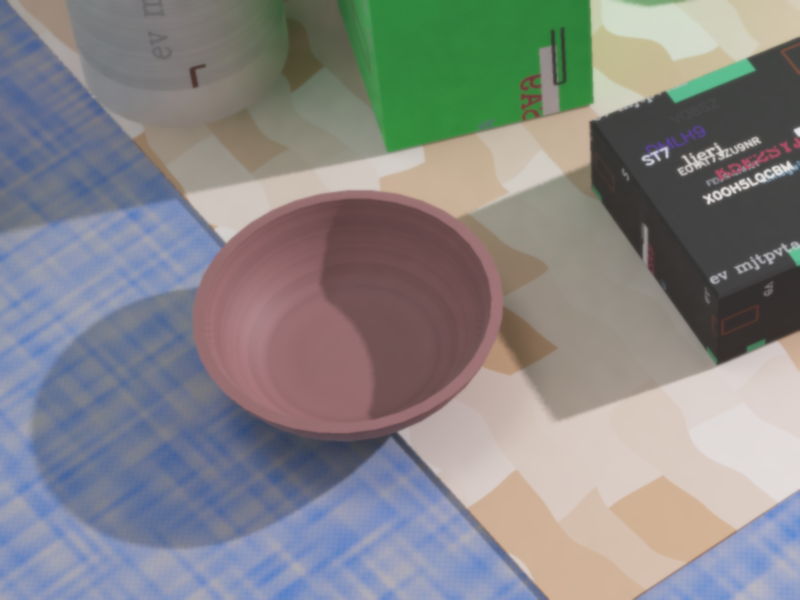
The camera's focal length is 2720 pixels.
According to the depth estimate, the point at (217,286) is 70 centimetres from the camera.
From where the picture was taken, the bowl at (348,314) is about 71 centimetres away.
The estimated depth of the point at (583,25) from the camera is 73 centimetres.
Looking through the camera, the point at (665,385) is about 70 centimetres away.
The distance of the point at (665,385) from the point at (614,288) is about 3 centimetres.
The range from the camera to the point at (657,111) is 72 centimetres.
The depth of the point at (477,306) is 70 centimetres.
